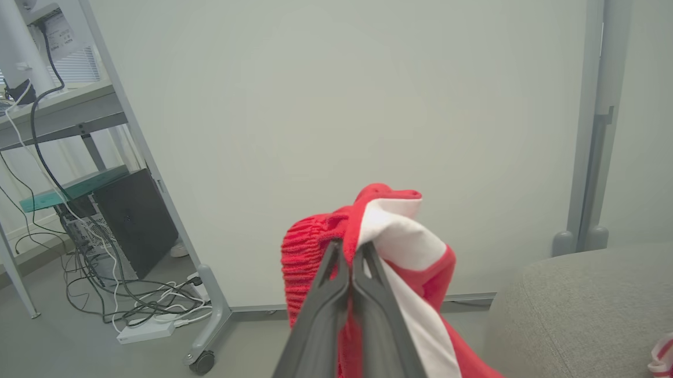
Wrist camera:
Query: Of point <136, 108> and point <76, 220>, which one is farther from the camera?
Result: Point <76, 220>
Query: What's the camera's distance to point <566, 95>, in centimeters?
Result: 52.8 centimeters
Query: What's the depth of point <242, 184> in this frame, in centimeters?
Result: 71.3 centimeters
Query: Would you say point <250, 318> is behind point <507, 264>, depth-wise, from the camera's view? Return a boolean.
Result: True
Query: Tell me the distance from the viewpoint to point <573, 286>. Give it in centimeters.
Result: 32.8 centimeters
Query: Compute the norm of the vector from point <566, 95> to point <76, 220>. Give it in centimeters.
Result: 173.5 centimeters
